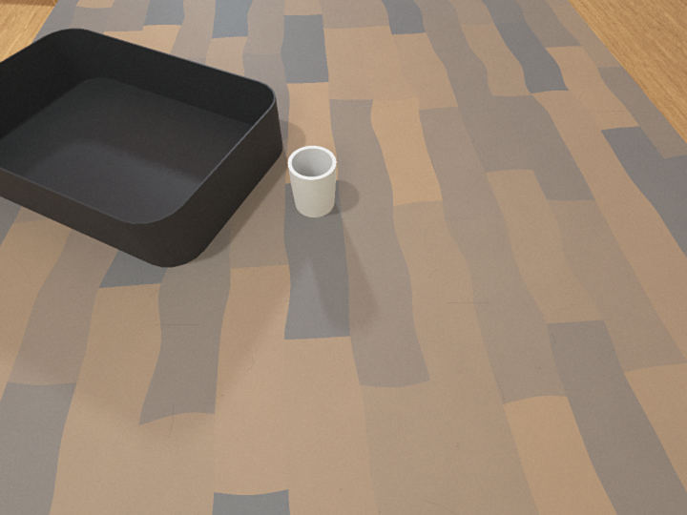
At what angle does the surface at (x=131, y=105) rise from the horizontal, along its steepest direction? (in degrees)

0°

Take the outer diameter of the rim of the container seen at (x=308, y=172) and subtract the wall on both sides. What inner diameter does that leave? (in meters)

0.033 meters

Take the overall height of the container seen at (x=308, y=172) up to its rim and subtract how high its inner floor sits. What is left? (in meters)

0.040 meters

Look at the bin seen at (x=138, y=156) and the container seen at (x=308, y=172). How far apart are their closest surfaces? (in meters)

0.038 meters

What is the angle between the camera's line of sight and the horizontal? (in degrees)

56°

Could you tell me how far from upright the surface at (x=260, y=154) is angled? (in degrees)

0°

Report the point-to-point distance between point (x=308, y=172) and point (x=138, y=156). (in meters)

0.172 meters

